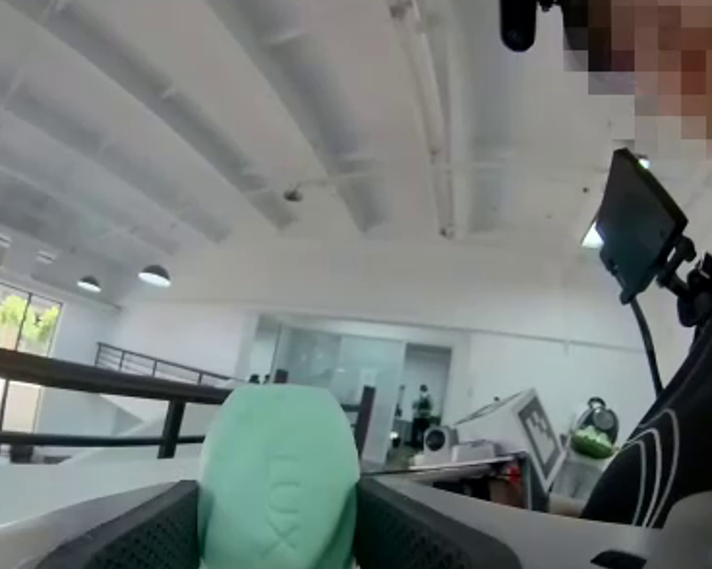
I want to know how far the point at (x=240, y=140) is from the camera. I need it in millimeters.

approx. 3514mm

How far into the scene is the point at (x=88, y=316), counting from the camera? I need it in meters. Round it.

approx. 5.71m

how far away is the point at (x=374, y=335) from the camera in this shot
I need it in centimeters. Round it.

approx. 639cm

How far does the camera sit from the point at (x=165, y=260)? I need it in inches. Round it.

approx. 253in

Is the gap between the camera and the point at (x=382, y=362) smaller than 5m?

no

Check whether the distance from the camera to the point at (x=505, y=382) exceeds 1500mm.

yes

